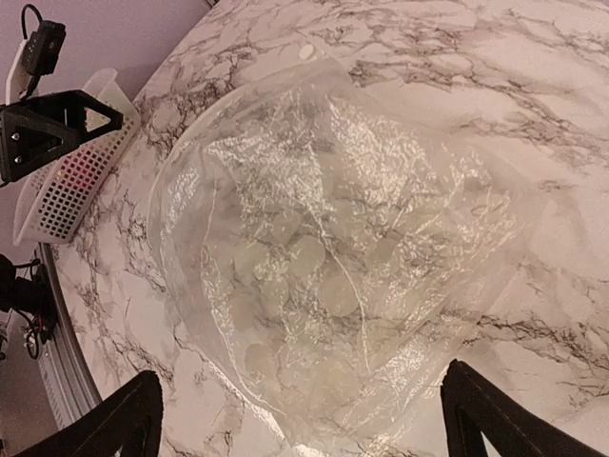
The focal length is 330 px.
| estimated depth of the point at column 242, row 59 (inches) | 17 |
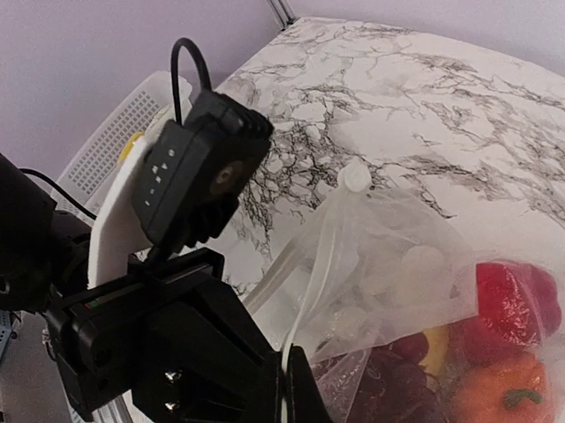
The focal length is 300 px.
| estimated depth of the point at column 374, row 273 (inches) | 10 |
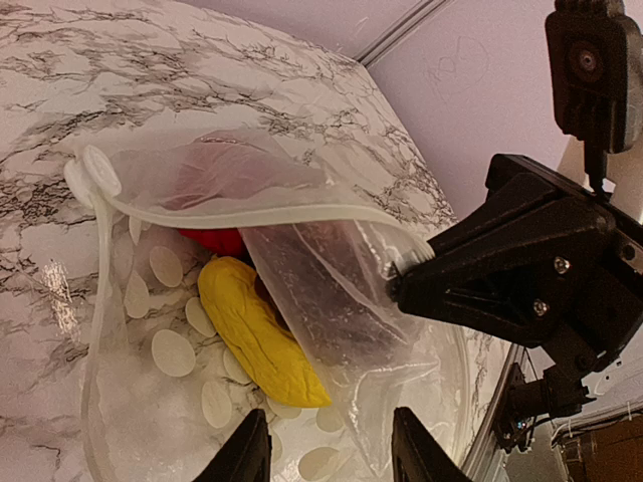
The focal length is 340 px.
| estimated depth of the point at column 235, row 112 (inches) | 13 |
